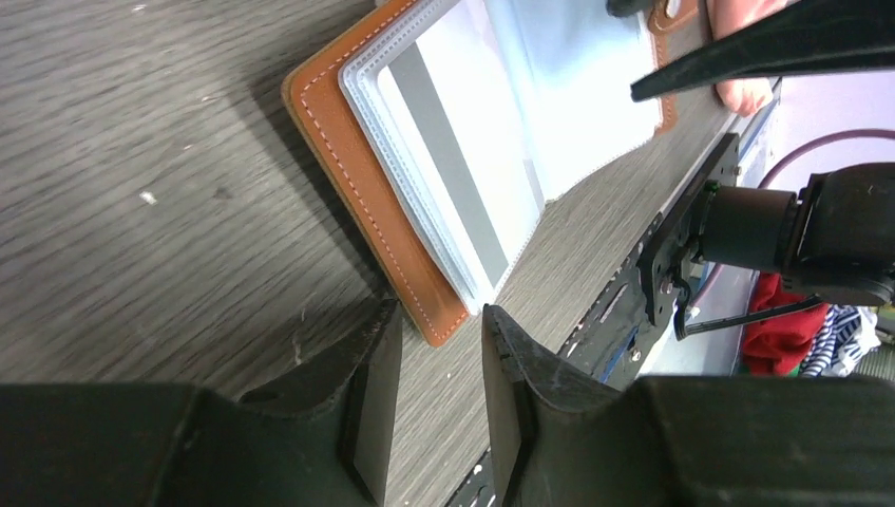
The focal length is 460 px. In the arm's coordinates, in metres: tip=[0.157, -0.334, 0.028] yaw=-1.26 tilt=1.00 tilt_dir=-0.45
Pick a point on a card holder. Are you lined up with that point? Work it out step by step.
Card holder: at (324, 113)
Where the gripper would land, going straight down: (433, 309)
Error right in the image ≈ -0.039 m
Error up in the image ≈ 0.060 m
Image right, in the arm's axes = (cos(yaw), sin(yaw)) = (cos(-1.26), sin(-1.26)) = (0.306, -0.952)
Image up, in the arm's axes = (-sin(yaw), cos(yaw)) = (0.952, 0.306)
Move = error right × image right + error up × image up = -0.039 × (0.306, -0.952) + 0.060 × (0.952, 0.306) = (0.045, 0.055) m
New position = tip + move = (0.157, -0.334) + (0.045, 0.055) = (0.202, -0.279) m
Length of the move = √(0.045² + 0.055²) = 0.071 m
Lined up (within 0.02 m)? 0.071 ≥ 0.02, so no
